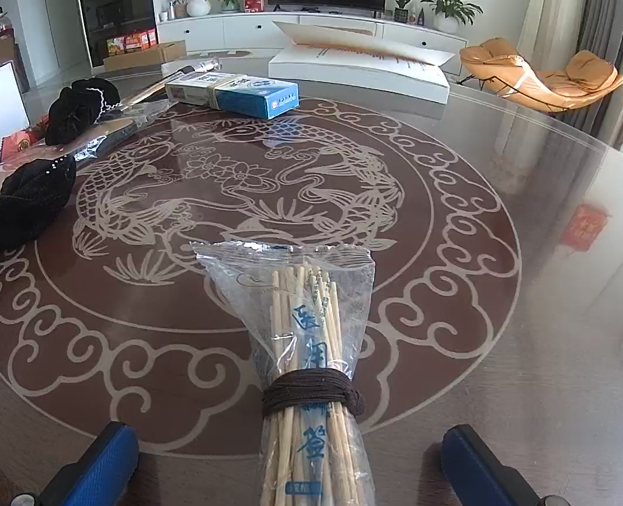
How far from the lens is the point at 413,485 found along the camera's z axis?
3.74 inches

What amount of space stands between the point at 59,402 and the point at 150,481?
0.052 m

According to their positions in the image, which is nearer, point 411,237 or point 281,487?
point 281,487

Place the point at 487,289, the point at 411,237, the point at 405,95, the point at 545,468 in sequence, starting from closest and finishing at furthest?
1. the point at 545,468
2. the point at 487,289
3. the point at 411,237
4. the point at 405,95

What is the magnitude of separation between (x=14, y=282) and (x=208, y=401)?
0.141 meters

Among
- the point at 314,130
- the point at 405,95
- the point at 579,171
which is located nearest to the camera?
the point at 314,130

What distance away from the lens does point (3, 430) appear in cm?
9.2

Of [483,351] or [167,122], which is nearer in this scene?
[483,351]

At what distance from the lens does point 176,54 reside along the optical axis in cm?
249.0

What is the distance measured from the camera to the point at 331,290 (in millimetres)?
117

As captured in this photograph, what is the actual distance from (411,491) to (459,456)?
0.83 inches

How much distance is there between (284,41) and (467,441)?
295.0cm

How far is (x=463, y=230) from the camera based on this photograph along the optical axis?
0.194 m

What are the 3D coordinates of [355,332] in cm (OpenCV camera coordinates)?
(1.4, 2.5, 11.2)

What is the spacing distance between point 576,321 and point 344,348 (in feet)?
0.460

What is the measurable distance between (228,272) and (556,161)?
356 mm

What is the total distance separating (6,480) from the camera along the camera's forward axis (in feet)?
0.254

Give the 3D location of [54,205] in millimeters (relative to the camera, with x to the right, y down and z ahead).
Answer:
(-152, -36, 176)

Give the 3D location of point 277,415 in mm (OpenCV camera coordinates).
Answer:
(-9, 42, 86)

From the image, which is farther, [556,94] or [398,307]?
[556,94]

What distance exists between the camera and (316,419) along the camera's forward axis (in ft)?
0.273

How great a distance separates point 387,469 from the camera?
9.9 centimetres

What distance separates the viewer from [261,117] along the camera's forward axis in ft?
0.930
